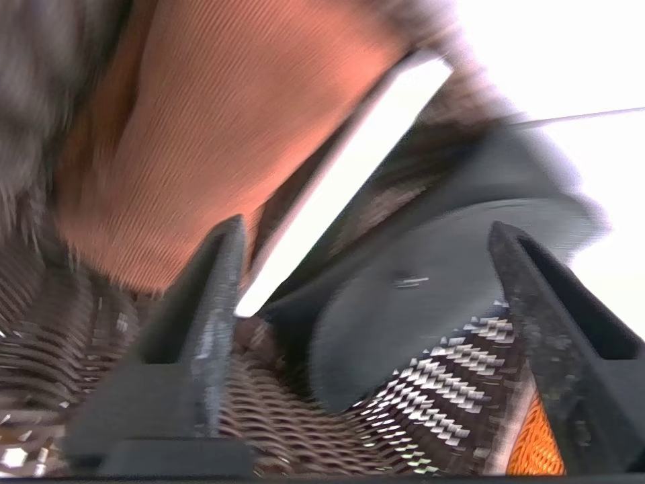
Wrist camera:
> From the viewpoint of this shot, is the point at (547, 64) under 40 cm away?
yep
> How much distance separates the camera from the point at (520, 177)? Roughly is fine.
about 20 cm
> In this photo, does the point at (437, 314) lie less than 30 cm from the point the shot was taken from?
yep
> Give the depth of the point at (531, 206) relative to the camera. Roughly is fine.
about 19 cm
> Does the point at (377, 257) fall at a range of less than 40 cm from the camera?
yep
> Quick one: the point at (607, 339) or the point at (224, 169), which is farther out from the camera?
the point at (224, 169)
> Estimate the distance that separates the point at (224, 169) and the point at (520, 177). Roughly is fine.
about 13 cm
